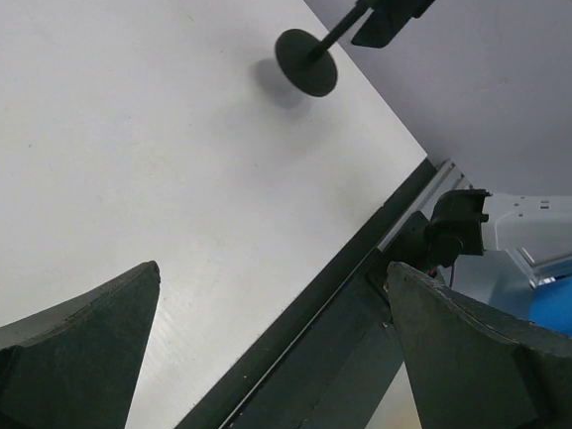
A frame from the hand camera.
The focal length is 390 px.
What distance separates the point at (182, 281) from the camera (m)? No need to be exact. 0.42 metres
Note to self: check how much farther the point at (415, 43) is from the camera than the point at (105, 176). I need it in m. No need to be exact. 0.33 metres
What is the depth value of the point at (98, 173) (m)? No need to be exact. 0.42 metres
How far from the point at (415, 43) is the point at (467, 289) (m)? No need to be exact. 0.47 metres
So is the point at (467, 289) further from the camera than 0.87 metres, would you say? No
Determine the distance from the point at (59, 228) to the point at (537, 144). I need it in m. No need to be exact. 0.77 metres
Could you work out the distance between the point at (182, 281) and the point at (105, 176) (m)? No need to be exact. 0.14 metres
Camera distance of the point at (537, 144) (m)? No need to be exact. 0.71 metres
